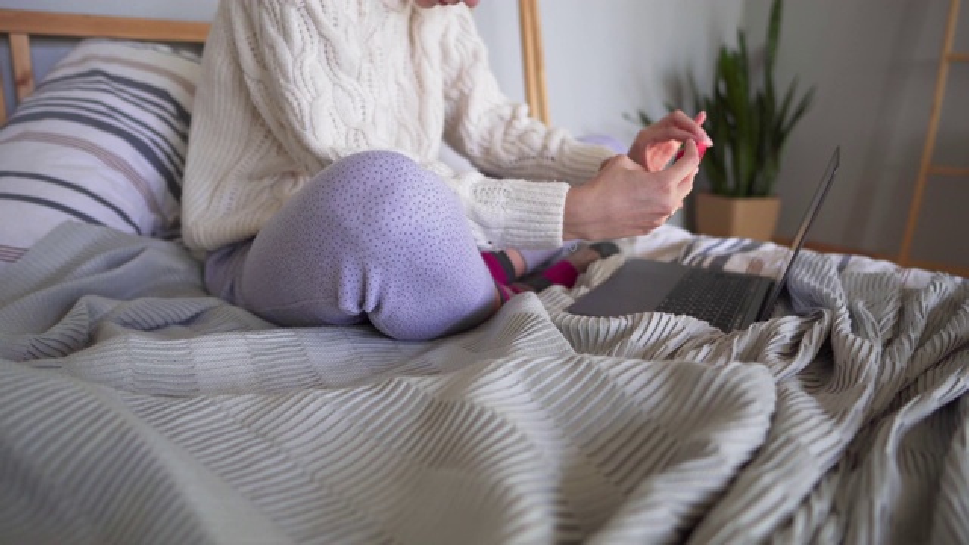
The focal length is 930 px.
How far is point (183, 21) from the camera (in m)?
1.53
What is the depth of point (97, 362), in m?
0.86
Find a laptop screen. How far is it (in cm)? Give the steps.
Location: (804, 229)
Edges: (763, 318), (841, 149)
Span in the image = √((841 − 763)² + (318 − 149)²) = 186 px
Physical span ≈ 22.4 cm
Depth = focal length × physical span ÷ span in the image = 930 × 22.4 ÷ 186 = 112.0 cm
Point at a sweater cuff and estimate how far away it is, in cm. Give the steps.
Location: (523, 214)
Edges: (473, 218), (563, 212)
Span in the image = √((563 − 473)² + (218 − 212)²) = 90 px
Physical span ≈ 10.7 cm
Depth = focal length × physical span ÷ span in the image = 930 × 10.7 ÷ 90 = 110.6 cm
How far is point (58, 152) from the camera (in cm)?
118.7
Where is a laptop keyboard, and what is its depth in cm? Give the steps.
Location: (710, 297)
Edges: (663, 298), (750, 294)
Span in the image = √((750 − 663)² + (298 − 294)²) = 87 px
Physical span ≈ 10.6 cm
Depth = focal length × physical span ÷ span in the image = 930 × 10.6 ÷ 87 = 113.3 cm
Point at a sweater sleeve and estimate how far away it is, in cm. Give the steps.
Location: (503, 120)
Edges: (441, 46), (570, 183)
Span in the image = √((570 − 441)² + (183 − 46)²) = 188 px
Physical span ≈ 28.8 cm
Depth = focal length × physical span ÷ span in the image = 930 × 28.8 ÷ 188 = 142.5 cm
